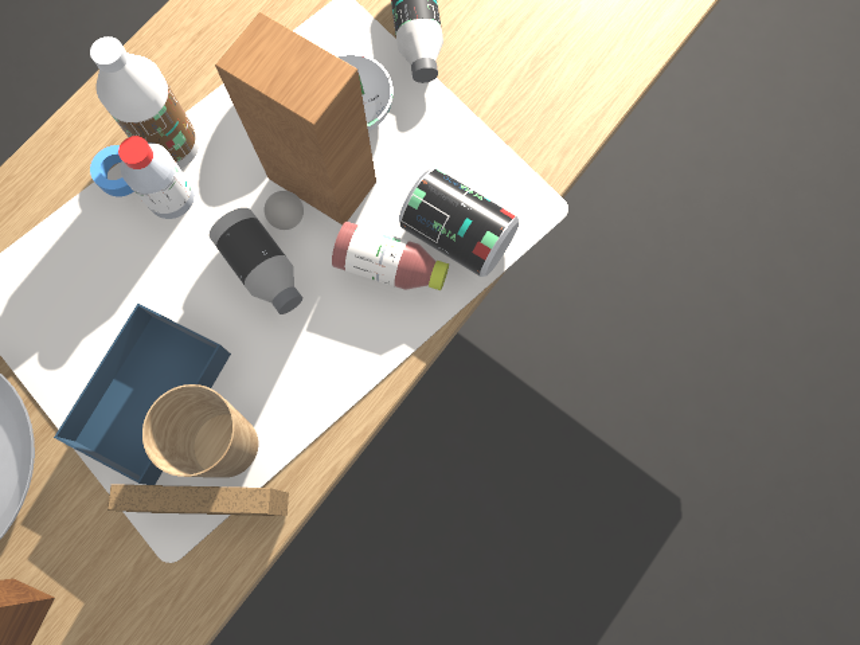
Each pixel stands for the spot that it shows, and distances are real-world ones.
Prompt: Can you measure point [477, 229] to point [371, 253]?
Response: 11.3 cm

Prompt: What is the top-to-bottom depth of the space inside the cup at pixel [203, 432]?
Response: 12.0 cm

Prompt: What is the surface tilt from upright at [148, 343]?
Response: 90°

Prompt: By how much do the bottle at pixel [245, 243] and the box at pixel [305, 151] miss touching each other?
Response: 4.8 cm

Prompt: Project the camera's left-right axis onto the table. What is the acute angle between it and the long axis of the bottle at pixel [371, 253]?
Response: 19°

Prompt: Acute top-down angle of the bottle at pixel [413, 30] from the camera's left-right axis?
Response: 82°

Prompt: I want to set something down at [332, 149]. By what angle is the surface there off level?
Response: 90°

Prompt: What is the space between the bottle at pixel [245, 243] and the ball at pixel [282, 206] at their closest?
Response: 0.8 cm

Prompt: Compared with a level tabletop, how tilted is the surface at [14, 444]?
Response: 1°

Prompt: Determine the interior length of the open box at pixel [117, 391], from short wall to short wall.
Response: 15.0 cm

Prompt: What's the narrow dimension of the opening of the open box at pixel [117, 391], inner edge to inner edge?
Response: 9.5 cm

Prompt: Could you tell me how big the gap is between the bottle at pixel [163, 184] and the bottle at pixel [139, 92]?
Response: 0.6 cm

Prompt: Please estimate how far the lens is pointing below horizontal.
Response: 75°

